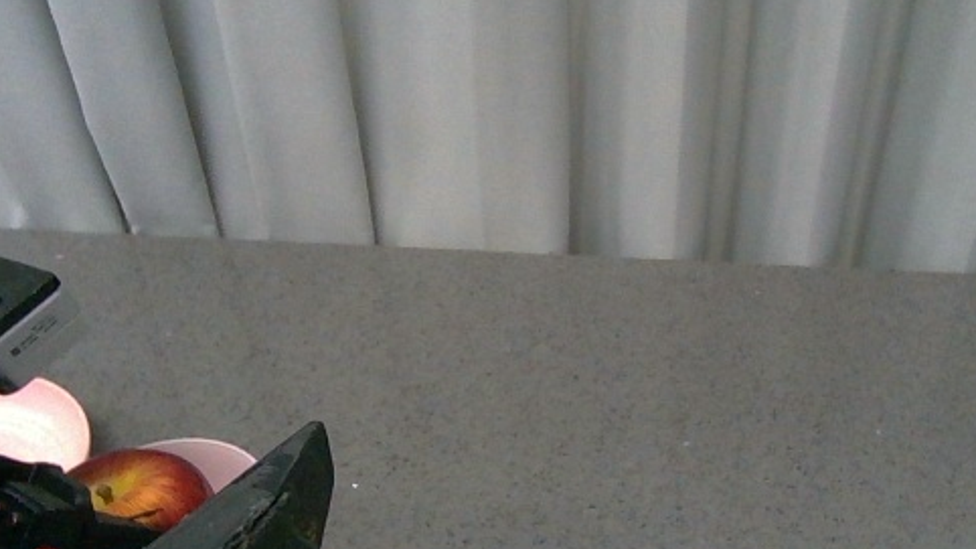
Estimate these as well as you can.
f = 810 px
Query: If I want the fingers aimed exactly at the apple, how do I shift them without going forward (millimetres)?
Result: left by 204 mm, down by 202 mm
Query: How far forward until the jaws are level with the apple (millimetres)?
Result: roughly 186 mm
